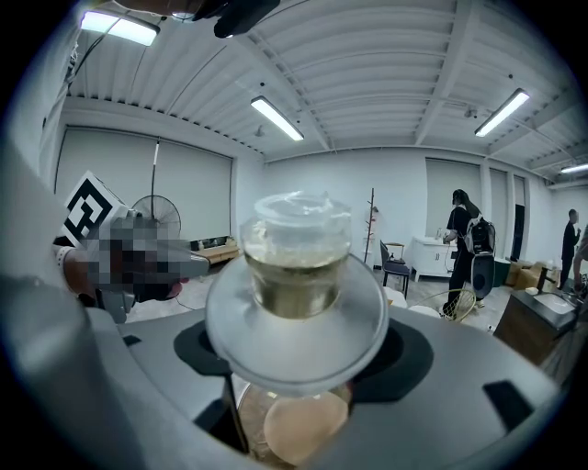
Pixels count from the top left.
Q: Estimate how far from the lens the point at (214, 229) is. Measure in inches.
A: 114.3 in.
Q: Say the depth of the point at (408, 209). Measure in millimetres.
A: 2421 mm.
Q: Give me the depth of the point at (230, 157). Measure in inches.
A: 117.1 in.
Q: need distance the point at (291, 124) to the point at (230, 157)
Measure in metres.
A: 1.954 m.
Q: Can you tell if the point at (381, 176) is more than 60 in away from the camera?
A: Yes.
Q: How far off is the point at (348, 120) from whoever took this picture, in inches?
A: 79.5 in.
